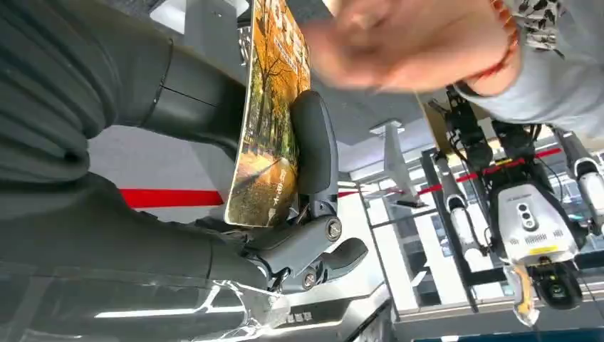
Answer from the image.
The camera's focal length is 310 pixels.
| the surface at (511, 201) distance from the surface at (237, 70) | 1.5m. |
| real distance the surface at (328, 90) to the surface at (527, 140) | 1.4m. |
| closest to lens, the surface at (493, 132) or the surface at (531, 234) | The surface at (531, 234). |
| distance between the surface at (493, 132) and the surface at (531, 234) | 0.6m. |
| depth gap the surface at (328, 90) vs the surface at (237, 70) | 1.2m. |
| depth to the surface at (535, 210) | 1.5m. |
| depth reading for the surface at (527, 140) | 1.5m. |
| the surface at (511, 201) distance to camera | 1.6m. |
